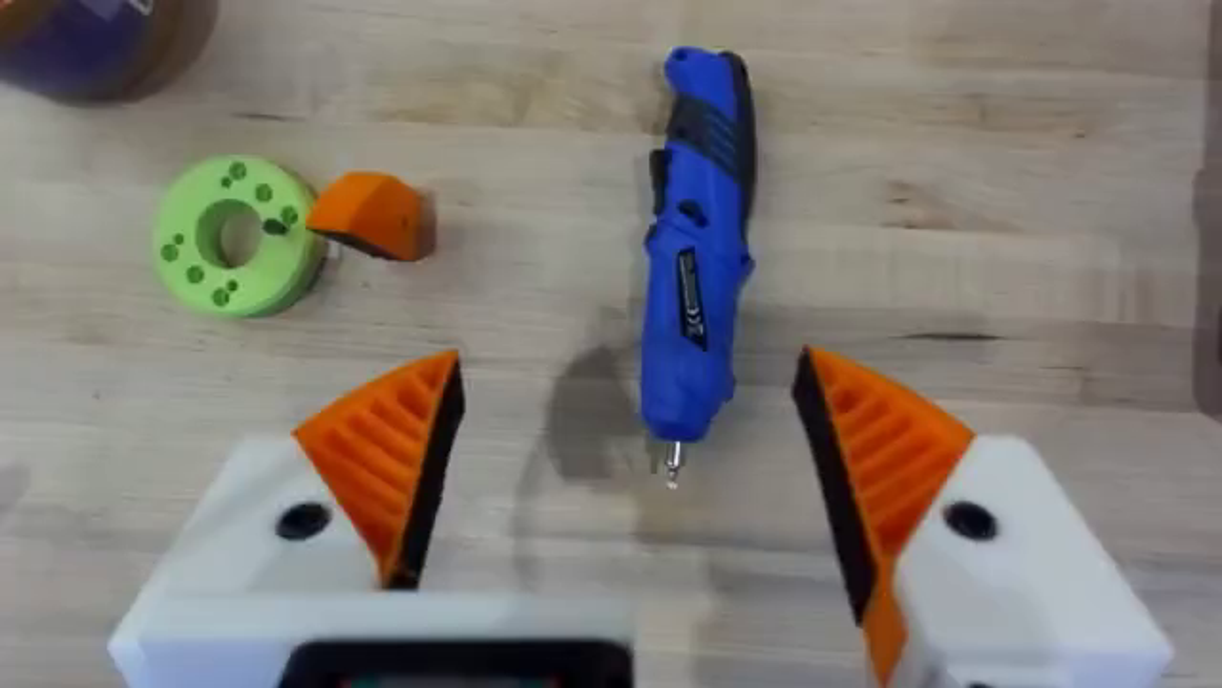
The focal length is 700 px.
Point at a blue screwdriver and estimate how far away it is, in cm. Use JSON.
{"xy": [695, 249], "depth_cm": 34.8}
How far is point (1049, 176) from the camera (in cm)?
38.6
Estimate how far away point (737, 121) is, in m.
0.359
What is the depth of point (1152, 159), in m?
0.384
